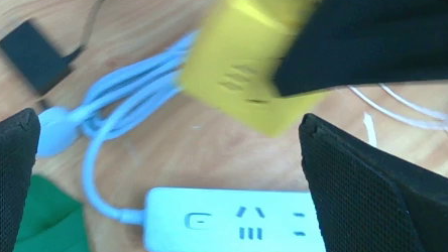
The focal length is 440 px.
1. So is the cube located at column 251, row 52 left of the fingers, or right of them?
Right
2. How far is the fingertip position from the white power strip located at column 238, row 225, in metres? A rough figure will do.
0.19 m
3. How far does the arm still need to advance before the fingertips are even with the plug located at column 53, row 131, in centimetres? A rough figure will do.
8 cm
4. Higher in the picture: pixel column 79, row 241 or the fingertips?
The fingertips
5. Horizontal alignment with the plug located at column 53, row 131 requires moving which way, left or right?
Left
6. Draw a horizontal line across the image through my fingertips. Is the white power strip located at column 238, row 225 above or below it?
Below
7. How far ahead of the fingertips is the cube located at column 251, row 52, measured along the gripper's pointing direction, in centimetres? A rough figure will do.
4 cm
